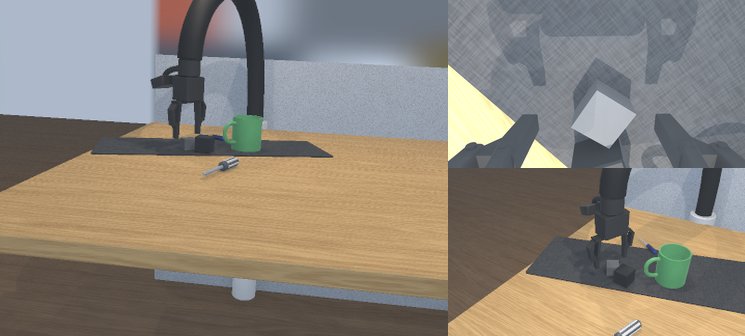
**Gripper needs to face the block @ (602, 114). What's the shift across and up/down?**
Right: 0.4 centimetres; up: 0.2 centimetres.

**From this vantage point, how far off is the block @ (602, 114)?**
About 13.2 centimetres.

